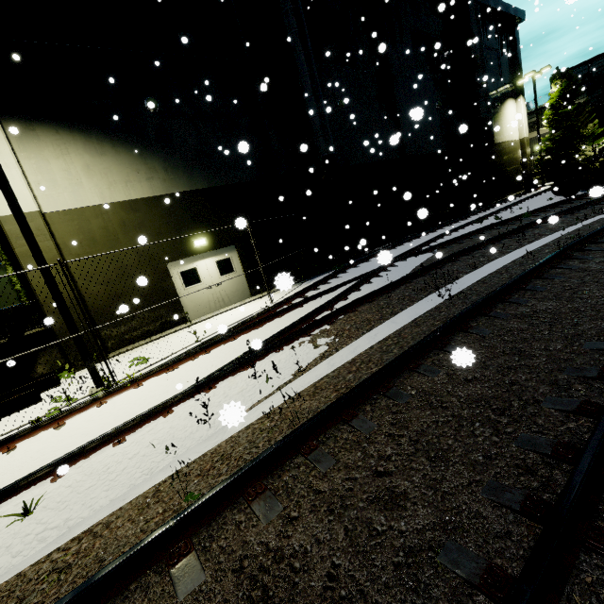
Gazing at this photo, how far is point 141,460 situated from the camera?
3910 mm

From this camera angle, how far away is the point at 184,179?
12.0 m

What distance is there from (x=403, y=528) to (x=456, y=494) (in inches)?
19.6

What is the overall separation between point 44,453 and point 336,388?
4633 mm

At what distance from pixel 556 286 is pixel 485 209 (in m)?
19.4

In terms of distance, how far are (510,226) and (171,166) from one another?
14.3 metres

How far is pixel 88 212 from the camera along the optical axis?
33.7 feet

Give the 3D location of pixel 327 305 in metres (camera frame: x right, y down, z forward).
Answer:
(0.66, 0.09, 7.93)

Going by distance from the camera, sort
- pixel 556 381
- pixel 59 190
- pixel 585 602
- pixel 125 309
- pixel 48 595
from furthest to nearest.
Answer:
pixel 59 190 > pixel 125 309 > pixel 556 381 > pixel 48 595 > pixel 585 602

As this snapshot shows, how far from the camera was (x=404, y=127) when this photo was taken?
19.1m

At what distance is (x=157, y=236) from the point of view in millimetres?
11531

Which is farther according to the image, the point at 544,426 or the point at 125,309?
the point at 125,309

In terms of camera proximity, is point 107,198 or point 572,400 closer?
point 572,400

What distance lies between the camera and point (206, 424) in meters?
4.36

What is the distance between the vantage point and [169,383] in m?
6.09

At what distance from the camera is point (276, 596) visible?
2.00 meters

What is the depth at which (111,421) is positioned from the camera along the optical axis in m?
5.12

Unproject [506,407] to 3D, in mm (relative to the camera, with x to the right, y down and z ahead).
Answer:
(2060, 1061, 3045)

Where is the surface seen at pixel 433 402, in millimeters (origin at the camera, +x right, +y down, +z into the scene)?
(1488, 1136, 3414)

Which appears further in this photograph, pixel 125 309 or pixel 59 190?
pixel 59 190

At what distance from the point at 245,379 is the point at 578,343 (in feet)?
15.5

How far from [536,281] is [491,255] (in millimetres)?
3619

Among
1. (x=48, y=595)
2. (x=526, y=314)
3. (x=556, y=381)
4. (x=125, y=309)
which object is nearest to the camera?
(x=48, y=595)
